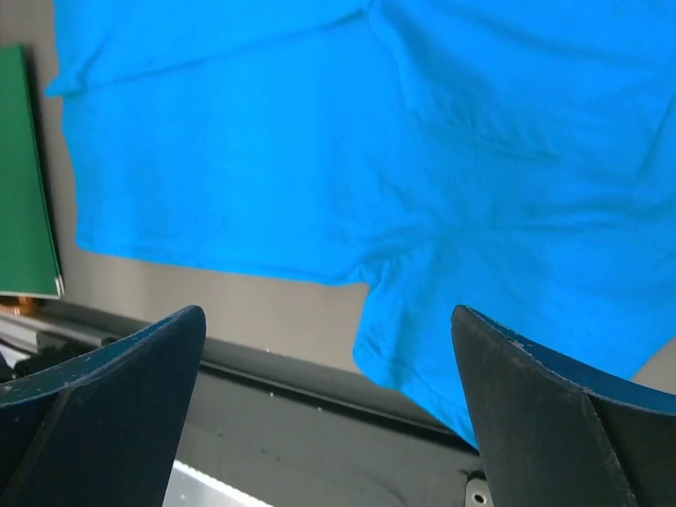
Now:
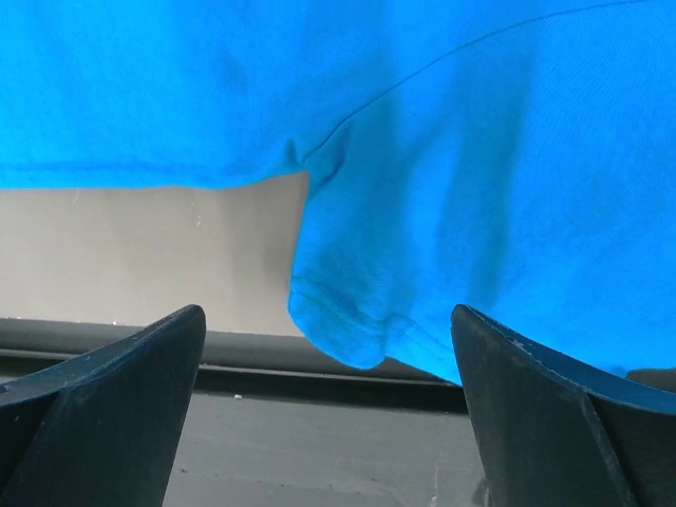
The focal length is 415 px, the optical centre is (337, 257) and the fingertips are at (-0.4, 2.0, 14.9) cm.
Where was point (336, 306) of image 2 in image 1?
[372, 350]
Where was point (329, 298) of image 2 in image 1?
[370, 346]
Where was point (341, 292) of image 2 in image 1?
[376, 343]
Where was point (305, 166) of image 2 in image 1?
[366, 280]
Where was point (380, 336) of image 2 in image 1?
[391, 369]
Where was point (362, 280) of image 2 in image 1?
[384, 336]
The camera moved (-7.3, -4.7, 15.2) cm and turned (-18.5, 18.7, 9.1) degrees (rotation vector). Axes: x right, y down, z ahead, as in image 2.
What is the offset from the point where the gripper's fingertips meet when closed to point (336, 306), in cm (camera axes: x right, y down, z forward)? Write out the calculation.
In image 1: (372, 350)
Lens distortion: small
Corrected for the turn = (372, 350) rotated by (18.5, -18.7, -9.1) degrees = (238, 219)
Parallax in x = 238 - 336 = -98 px
Pixels from centre = 238 - 337 = -99 px
Depth = (focal length × move right - pixels from centre × move ahead) / parallax = (415 × (-7.3) - (-99) × 15.2) / (-98) = (-3029.5 - (-1504.8)) / (-98) = -1524.7 / (-98) = 15.6 cm
Right of the camera = (x - centre x) × depth / focal length = (336 - 337) × 15.6 / 415 = 0.0 cm
Down from the camera = (y - centre y) × depth / focal length = (306 - 257) × 15.6 / 415 = 1.8 cm
From the fingertips = (right, down, depth) - fingertips = (0.0, 1.8, 15.6) - (-0.4, 2.0, 14.9) = (0.4, -0.2, 0.7) cm
Would the fingertips close on that exact spot? maybe
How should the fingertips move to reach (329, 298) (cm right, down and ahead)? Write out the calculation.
In image 1: (370, 346)
Lens distortion: small
Corrected for the turn = (370, 346) rotated by (18.5, -18.7, -9.1) degrees = (235, 215)
Parallax in x = 235 - 329 = -94 px
Pixels from centre = 235 - 337 = -102 px
Depth = (focal length × move right - pixels from centre × move ahead) / parallax = (415 × (-7.3) - (-102) × 15.2) / (-94) = (-3029.5 - (-1550.4)) / (-94) = -1479.1 / (-94) = 15.7 cm
Right of the camera = (x - centre x) × depth / focal length = (329 - 337) × 15.7 / 415 = -0.3 cm
Down from the camera = (y - centre y) × depth / focal length = (298 - 257) × 15.7 / 415 = 1.6 cm
From the fingertips = (right, down, depth) - fingertips = (-0.3, 1.6, 15.7) - (-0.4, 2.0, 14.9) = (0.1, -0.4, 0.8) cm
Would the fingertips close on that exact spot? maybe
